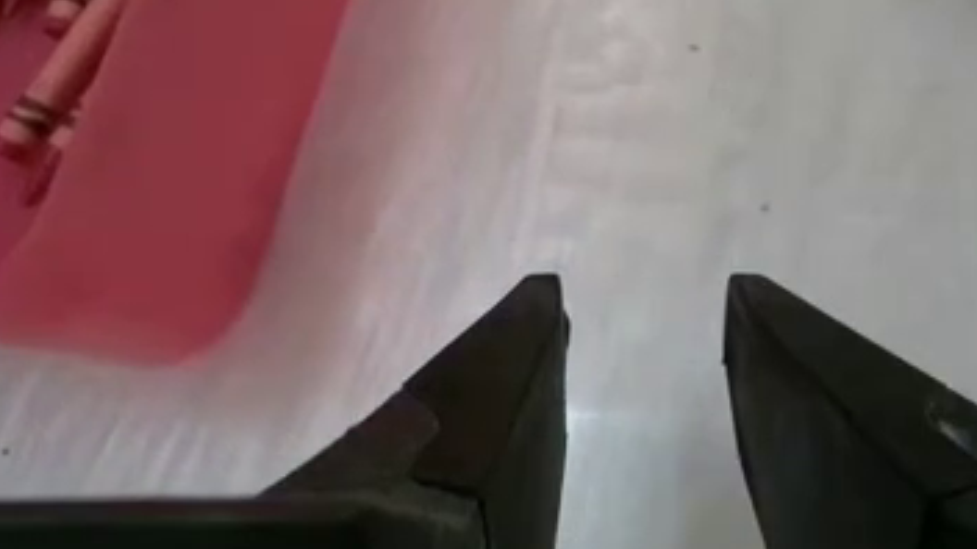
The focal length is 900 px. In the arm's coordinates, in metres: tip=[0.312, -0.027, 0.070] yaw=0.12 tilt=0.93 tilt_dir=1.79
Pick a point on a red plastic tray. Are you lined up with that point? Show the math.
Red plastic tray: at (220, 131)
Where the gripper would land if lowered straight down: (662, 458)
Offset right in the picture: about -0.076 m
Offset up in the picture: about 0.052 m
Picture right, in the arm's axes = (cos(yaw), sin(yaw)) = (cos(0.12), sin(0.12)) = (0.993, 0.120)
Picture up, in the arm's axes = (-sin(yaw), cos(yaw)) = (-0.120, 0.993)
Move = offset right * picture right + offset up * picture up = -0.076 * (0.993, 0.120) + 0.052 * (-0.120, 0.993) = (-0.082, 0.043) m
Target = tip + move = (0.312, -0.027) + (-0.082, 0.043) = (0.230, 0.016) m
Length of the move = sqrt((-0.082)^2 + 0.043^2) = 0.093 m
Lined up (within 0.02 m)? 0.093 >= 0.02, so no
